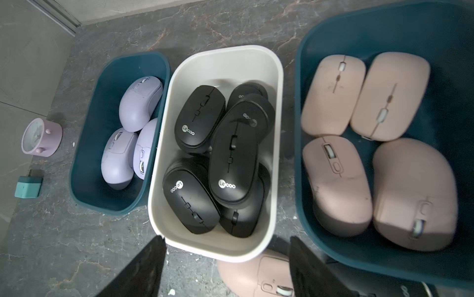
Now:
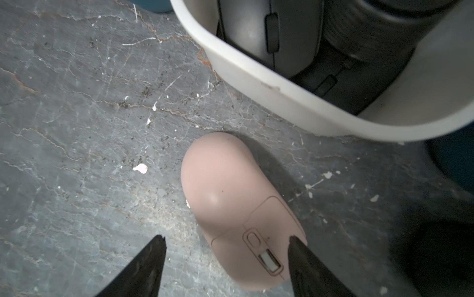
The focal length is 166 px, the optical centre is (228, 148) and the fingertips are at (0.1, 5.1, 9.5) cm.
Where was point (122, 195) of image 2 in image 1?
out of view
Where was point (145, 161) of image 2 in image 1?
[172, 287]
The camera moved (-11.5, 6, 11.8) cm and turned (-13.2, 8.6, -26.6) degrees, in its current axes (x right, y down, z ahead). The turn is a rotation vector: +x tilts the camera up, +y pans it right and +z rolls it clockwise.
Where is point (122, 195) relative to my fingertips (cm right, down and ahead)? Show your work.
Same point in image 1: out of view, so can't triangulate
Depth ≈ 14.4 cm
Right of the camera ≈ -9.2 cm
Down from the camera ≈ 3.7 cm
Offset = (right, down, depth) - fingertips = (-9.2, 3.7, 14.4) - (0.1, 5.1, 9.5) = (-9.3, -1.4, 4.9) cm
Between the fingers? no
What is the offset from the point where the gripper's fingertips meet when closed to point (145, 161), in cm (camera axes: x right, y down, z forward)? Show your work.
Same point in image 1: (172, 287)
Lens distortion: small, but non-square pixels can throw off triangulation
Depth ≈ 14.5 cm
Right of the camera = (x - centre x) * depth / focal length = (145 - 228) * 14.5 / 166 = -7.2 cm
Down from the camera = (y - centre y) * depth / focal length = (161 - 148) * 14.5 / 166 = 1.1 cm
Offset = (right, down, depth) - fingertips = (-7.2, 1.1, 14.5) - (0.1, 5.1, 9.5) = (-7.3, -4.0, 5.0) cm
Between the fingers? no
